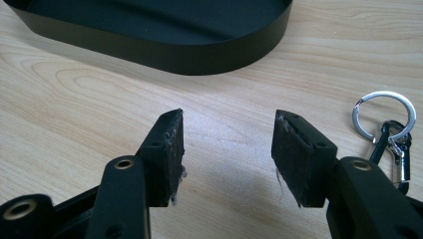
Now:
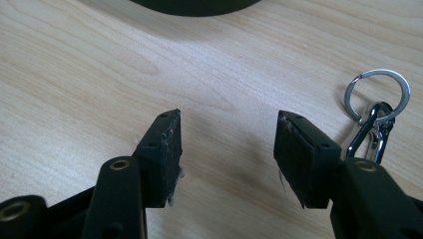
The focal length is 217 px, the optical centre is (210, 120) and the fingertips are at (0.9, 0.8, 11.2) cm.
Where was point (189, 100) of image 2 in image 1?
[208, 136]
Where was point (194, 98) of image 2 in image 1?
[213, 134]
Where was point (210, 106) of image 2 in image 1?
[226, 140]
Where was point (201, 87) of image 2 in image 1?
[218, 125]
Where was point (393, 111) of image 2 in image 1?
[405, 127]
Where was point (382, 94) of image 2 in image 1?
[391, 116]
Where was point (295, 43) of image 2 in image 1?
[297, 84]
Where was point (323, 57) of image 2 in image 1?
[325, 91]
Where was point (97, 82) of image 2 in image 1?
[133, 129]
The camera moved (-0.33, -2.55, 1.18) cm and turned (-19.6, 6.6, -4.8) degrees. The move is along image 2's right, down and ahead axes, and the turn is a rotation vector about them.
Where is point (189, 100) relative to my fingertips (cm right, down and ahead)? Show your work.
Match in image 1: (208, 136)
Lens distortion: small
Without the rotation = (208, 136) rotated by (19.6, -6.6, 4.8) degrees = (184, 59)
Parallax in y = 59 − 100 = -41 px
Pixels from centre = 59 − 120 = -61 px
Depth = (focal length × move down − pixels from centre × move ahead) ÷ parallax = (217 × (-2.55) − (-61) × 1.18) ÷ (-41) = (-553.35 − (-71.98)) ÷ (-41) = -481.37 ÷ (-41) = 11.7 cm
Right of the camera = (x − centre x) × depth ÷ focal length = (189 − 210) × 11.7 ÷ 217 = -1.1 cm
Down from the camera = (y − centre y) × depth ÷ focal length = (100 − 120) × 11.7 ÷ 217 = -1.1 cm
From the fingertips = (right, down, depth) − fingertips = (-1.1, -1.1, 11.7) − (0.9, 0.8, 11.2) = (-2.0, -1.9, 0.5) cm
Between the fingers? maybe
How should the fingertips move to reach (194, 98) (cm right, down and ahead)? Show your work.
Match in image 1: (213, 134)
Lens distortion: small
Without the rotation = (213, 134) rotated by (19.6, -6.6, 4.8) degrees = (189, 57)
Parallax in y = 57 − 98 = -41 px
Pixels from centre = 57 − 120 = -63 px
Depth = (focal length × move down − pixels from centre × move ahead) ÷ parallax = (217 × (-2.55) − (-63) × 1.18) ÷ (-41) = (-553.35 − (-74.34)) ÷ (-41) = -479.01 ÷ (-41) = 11.7 cm
Right of the camera = (x − centre x) × depth ÷ focal length = (194 − 210) × 11.7 ÷ 217 = -0.9 cm
Down from the camera = (y − centre y) × depth ÷ focal length = (98 − 120) × 11.7 ÷ 217 = -1.2 cm
From the fingertips = (right, down, depth) − fingertips = (-0.9, -1.2, 11.7) − (0.9, 0.8, 11.2) = (-1.8, -2.0, 0.5) cm
Between the fingers? maybe
